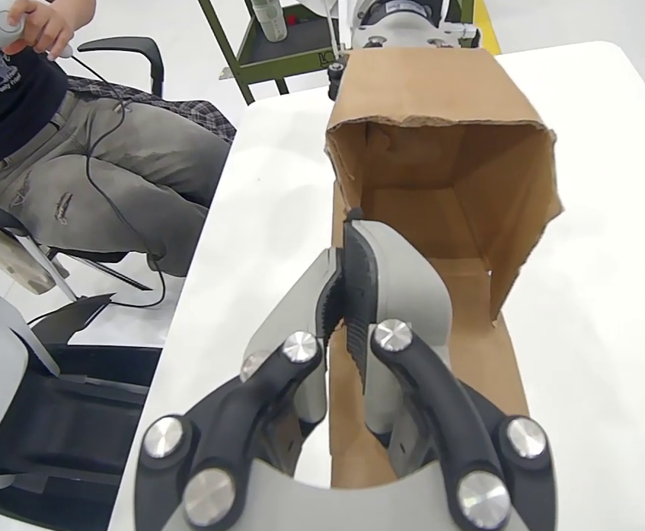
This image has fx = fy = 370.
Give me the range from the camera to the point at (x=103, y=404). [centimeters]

~74.3 centimeters

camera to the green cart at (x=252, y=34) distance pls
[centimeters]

~108.4 centimeters

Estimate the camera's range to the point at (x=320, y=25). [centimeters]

~104.7 centimeters

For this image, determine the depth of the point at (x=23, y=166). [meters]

~0.692 meters

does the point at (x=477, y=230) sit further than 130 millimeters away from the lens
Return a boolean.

true

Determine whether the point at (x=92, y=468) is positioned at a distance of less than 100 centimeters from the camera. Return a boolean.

true

